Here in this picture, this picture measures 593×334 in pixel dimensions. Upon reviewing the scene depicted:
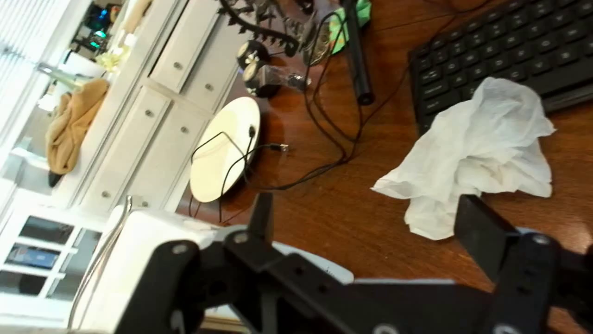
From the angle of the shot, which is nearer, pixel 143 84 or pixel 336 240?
pixel 336 240

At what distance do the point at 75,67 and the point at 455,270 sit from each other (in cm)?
192.9

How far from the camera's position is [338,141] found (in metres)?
0.475

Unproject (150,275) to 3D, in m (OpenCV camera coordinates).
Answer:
(-0.042, 0.030, 0.095)

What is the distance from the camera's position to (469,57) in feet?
1.152

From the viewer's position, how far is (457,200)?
0.299 metres

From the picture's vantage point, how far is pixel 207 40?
1.636m

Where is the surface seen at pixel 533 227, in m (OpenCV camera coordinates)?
(0.186, 0.047, 0.270)

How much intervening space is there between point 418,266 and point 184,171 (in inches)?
62.52

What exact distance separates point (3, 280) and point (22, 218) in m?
0.287

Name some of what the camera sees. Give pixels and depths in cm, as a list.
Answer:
- black keyboard [501, 60]: 32.6 cm
- wooden table [331, 217]: 42.9 cm
- crumpled white tissue [482, 149]: 29.3 cm
- cream plate [217, 152]: 68.3 cm

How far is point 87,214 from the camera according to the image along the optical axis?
155.1cm

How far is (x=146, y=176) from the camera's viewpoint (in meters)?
1.649

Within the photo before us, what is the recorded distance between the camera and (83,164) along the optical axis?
1.499 metres

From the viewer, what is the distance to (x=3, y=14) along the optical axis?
4.969 ft

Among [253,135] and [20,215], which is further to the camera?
[20,215]

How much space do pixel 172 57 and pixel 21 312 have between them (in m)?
1.319

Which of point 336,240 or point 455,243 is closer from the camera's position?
point 455,243
